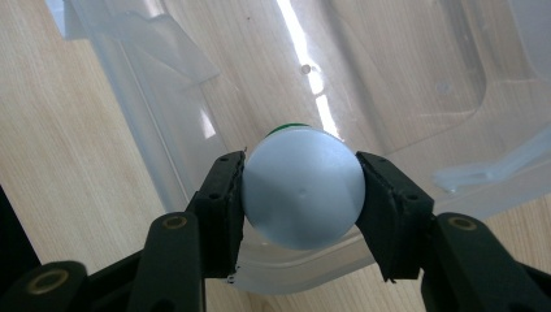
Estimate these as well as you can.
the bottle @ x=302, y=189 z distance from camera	9 cm
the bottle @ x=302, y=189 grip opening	4 cm
